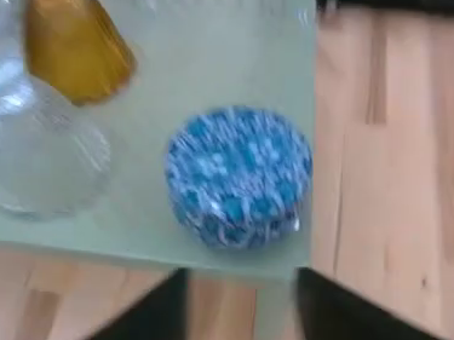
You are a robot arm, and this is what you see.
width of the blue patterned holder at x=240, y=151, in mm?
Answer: 65 mm.
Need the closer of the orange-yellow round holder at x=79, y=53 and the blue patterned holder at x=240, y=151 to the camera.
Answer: The blue patterned holder.
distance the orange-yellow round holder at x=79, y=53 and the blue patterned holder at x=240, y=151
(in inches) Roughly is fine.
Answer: 5 in.
